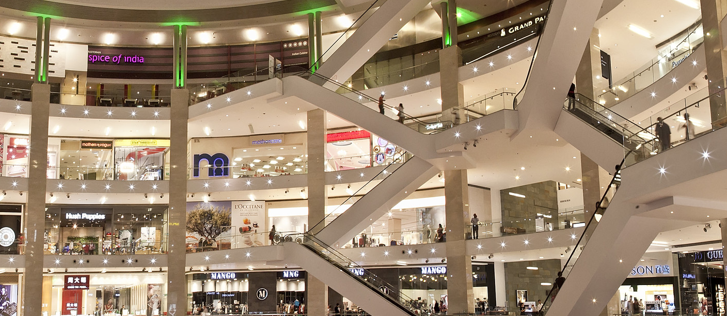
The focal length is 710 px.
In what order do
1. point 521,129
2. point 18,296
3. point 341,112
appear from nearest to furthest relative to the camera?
1. point 521,129
2. point 341,112
3. point 18,296

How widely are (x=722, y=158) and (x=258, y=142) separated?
23330 mm

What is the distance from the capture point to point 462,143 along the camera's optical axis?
67.2ft

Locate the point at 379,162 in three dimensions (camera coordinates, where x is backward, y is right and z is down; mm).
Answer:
(-28292, 641, 179)

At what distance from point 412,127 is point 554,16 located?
6.38 metres

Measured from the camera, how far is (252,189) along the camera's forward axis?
27201mm

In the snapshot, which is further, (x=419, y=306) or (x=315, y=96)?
(x=315, y=96)

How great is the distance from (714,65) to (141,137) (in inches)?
935

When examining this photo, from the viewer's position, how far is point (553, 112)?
18.1 m

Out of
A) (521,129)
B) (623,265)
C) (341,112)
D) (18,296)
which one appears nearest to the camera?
(623,265)

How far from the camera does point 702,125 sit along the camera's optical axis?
11.4 meters

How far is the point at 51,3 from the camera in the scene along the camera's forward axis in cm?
2686

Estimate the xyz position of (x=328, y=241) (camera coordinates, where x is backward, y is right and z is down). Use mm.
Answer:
(-22714, -1140, 2699)

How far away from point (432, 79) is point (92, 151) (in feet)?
52.9

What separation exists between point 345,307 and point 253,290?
18.2ft

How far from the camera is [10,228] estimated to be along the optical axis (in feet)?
97.3

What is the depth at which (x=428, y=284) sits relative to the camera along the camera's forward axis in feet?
94.9

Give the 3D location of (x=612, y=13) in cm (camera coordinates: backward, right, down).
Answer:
(-2052, 707, -409)

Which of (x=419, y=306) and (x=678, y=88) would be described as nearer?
(x=678, y=88)

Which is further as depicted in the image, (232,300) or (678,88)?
(232,300)

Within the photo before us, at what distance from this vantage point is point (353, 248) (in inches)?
992

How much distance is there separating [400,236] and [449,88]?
588cm

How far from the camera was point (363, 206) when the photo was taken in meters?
22.8
